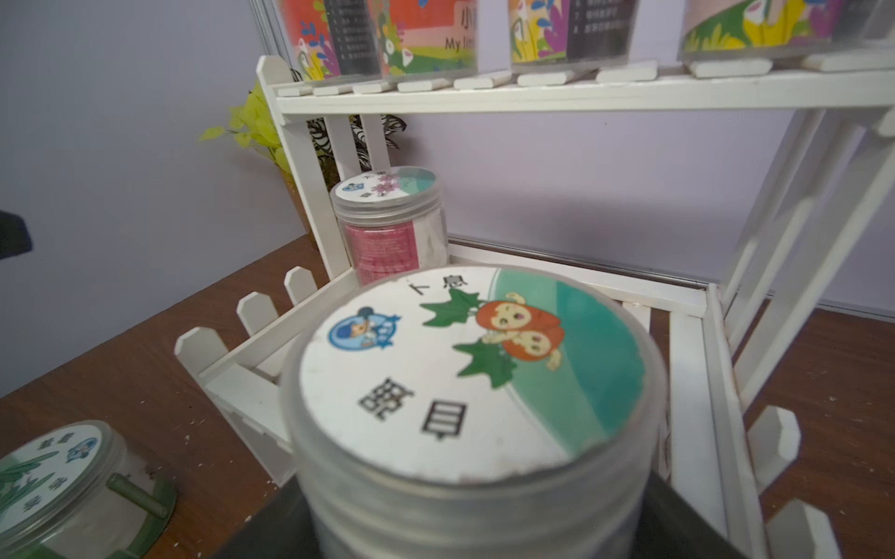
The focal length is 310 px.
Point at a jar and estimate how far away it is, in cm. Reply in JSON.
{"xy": [473, 389], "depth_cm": 6.4}
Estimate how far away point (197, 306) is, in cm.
57.7
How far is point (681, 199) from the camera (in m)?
0.463
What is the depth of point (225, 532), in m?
0.265
